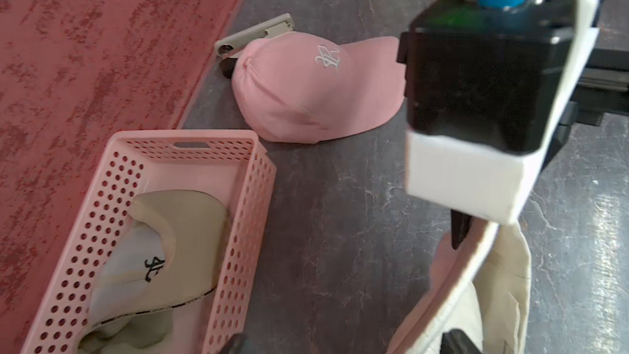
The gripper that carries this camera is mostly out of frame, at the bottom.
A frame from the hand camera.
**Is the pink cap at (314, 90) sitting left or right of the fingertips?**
left

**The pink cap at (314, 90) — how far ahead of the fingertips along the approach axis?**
around 37.7 cm

